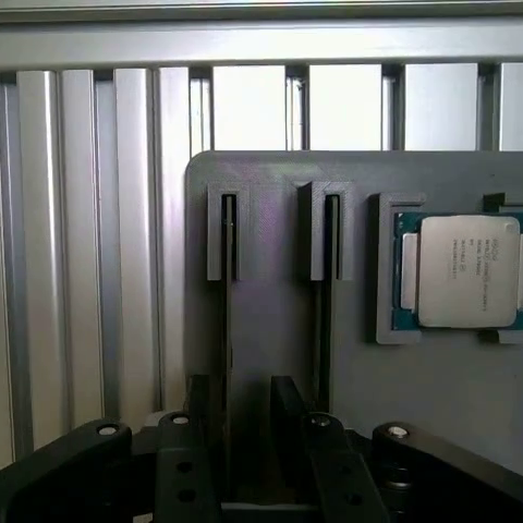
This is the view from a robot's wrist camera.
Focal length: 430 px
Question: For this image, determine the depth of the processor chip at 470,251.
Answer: 158 mm

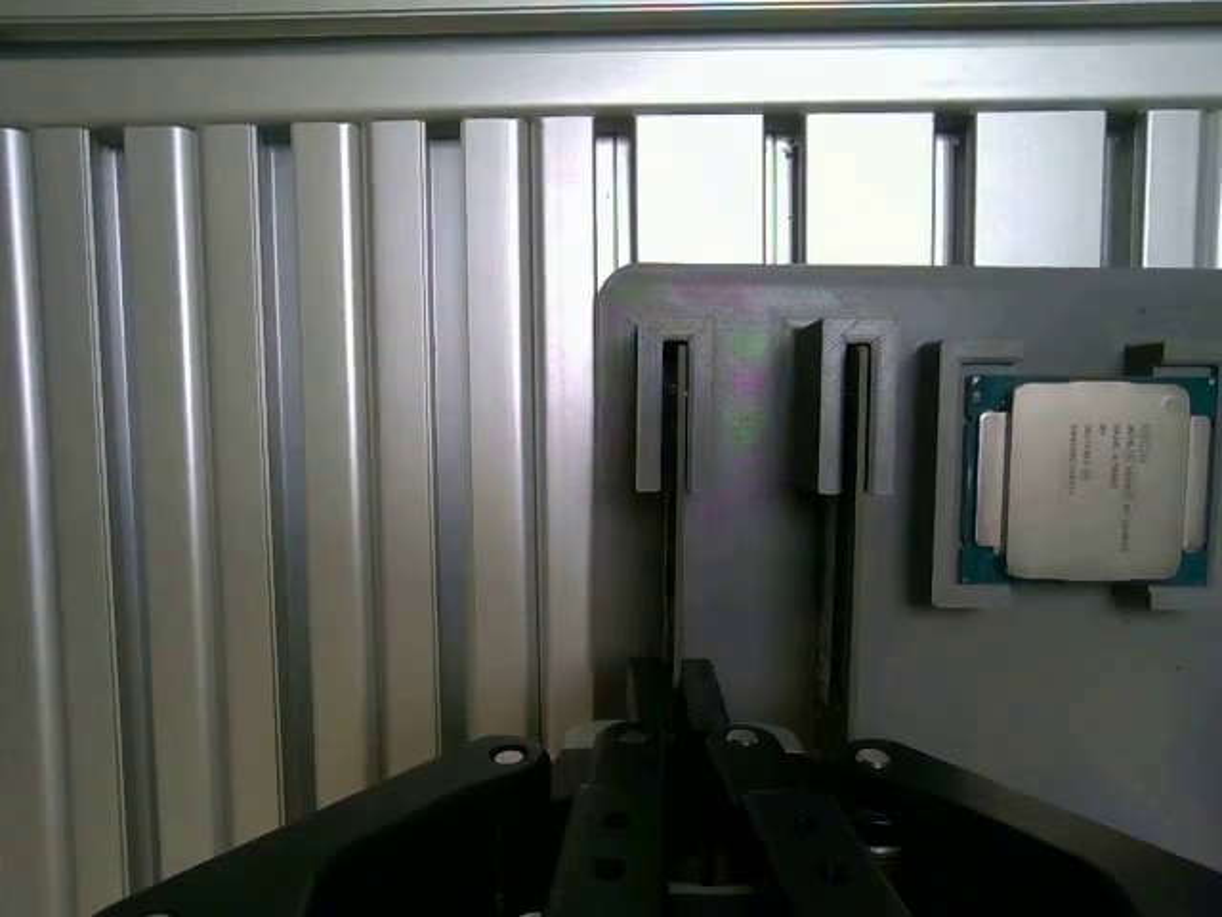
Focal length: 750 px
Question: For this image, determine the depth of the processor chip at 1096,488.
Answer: 155 mm

